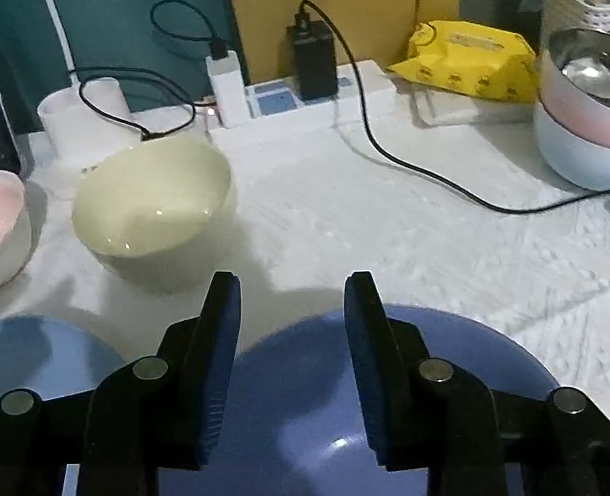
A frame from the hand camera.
(1) Tell me which of the surface at x=321, y=381 and the cream bowl at x=156, y=211 is more distant from the lens. Answer in JSON.
Solution: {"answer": "cream bowl at x=156, y=211"}
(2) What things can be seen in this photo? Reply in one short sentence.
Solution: There are bowls, two blue plates, a power strip with plugs and cables, a yellow packet and a black gripper.
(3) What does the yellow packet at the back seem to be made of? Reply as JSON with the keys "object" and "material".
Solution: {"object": "yellow packet", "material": "plastic film"}
(4) Who's farther from the camera here, the darker blue plate at x=334, y=478 or the light blue plate at x=36, y=368? Answer in JSON.
Solution: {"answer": "light blue plate"}
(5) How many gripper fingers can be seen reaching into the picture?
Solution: Two fingers
